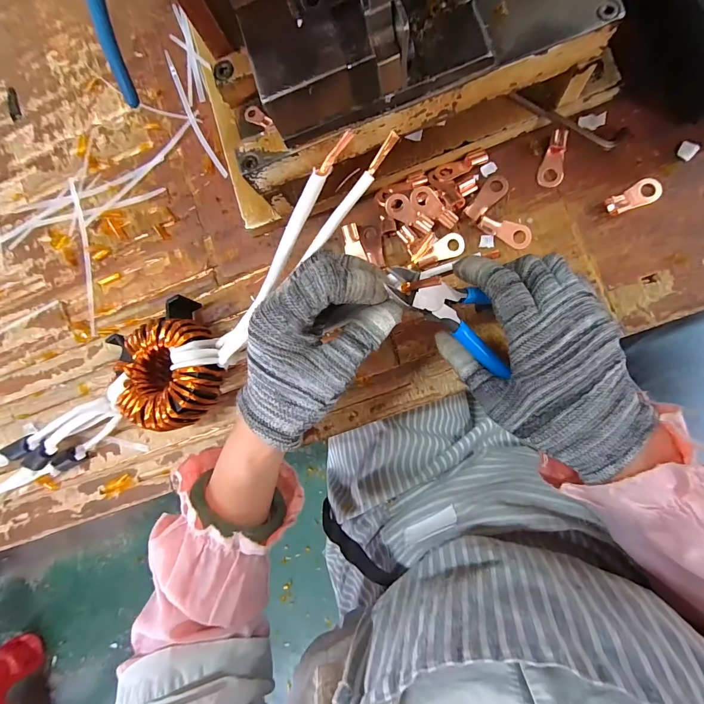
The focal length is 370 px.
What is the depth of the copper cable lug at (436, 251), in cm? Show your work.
Opposite edges: (414, 262), (465, 245)
True size ≈ 4.4 cm
Size in the image = √((465 - 414)² + (262 - 245)²) = 54 px
Depth = focal length · true size / size in the image = 370 · 4.4 / 54 = 30.1 cm
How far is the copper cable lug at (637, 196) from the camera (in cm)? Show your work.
Opposite edges: (606, 211), (661, 184)
True size ≈ 4.6 cm
Size in the image = √((661 - 606)² + (211 - 184)²) = 61 px
Depth = focal length · true size / size in the image = 370 · 4.6 / 61 = 27.9 cm
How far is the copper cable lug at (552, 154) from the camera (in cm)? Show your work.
Opposite edges: (565, 129), (545, 188)
True size ≈ 4.9 cm
Size in the image = √((565 - 545)² + (188 - 129)²) = 62 px
Depth = focal length · true size / size in the image = 370 · 4.9 / 62 = 29.2 cm
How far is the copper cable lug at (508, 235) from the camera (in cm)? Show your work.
Opposite edges: (483, 216), (529, 245)
True size ≈ 4.3 cm
Size in the image = √((529 - 483)² + (245 - 216)²) = 54 px
Depth = focal length · true size / size in the image = 370 · 4.3 / 54 = 29.5 cm
